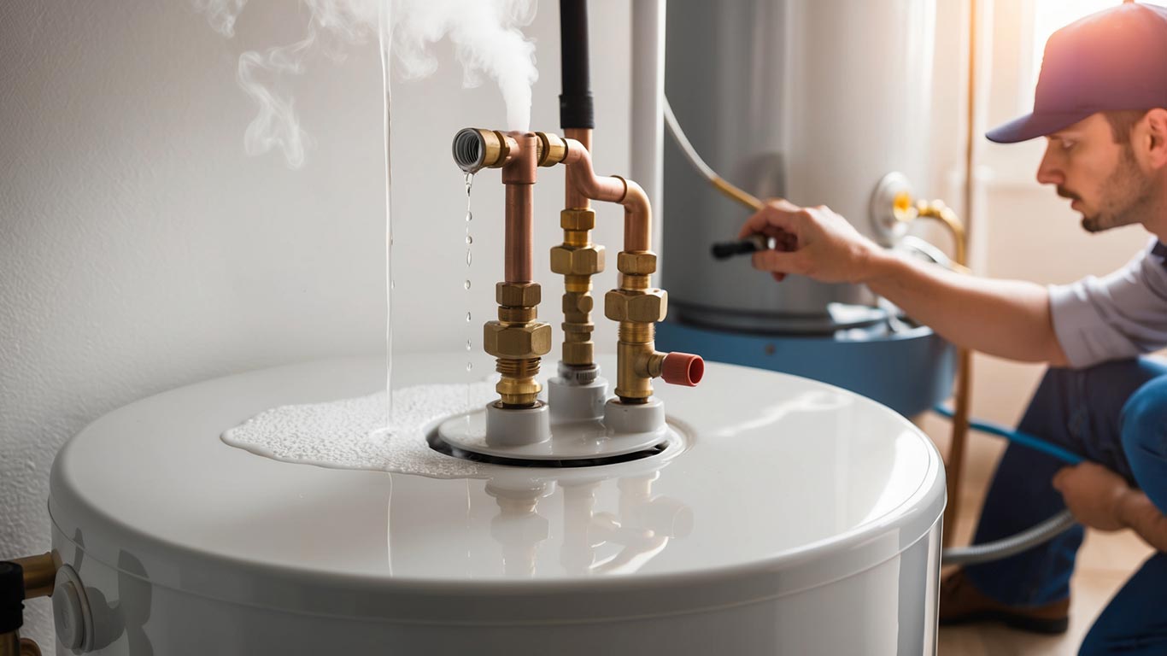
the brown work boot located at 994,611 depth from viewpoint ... 1934 millimetres
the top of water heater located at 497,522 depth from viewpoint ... 975 millimetres
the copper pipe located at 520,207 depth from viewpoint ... 1073 millimetres
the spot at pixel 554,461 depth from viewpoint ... 1070 millimetres
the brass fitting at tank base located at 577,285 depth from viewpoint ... 1159 millimetres
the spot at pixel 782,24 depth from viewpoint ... 1684 millimetres
